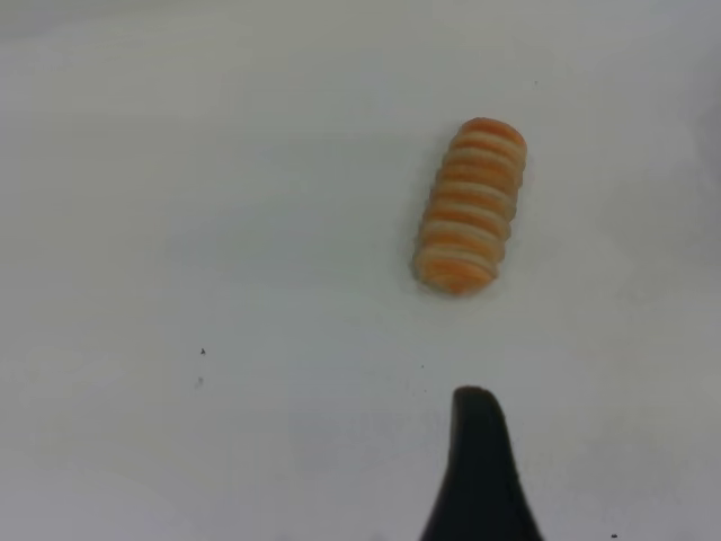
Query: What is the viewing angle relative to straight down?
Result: 25°
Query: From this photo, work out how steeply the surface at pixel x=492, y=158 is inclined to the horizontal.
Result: 6°
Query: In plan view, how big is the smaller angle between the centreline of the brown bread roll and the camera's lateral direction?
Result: 72°
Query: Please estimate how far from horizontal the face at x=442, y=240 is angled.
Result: 23°
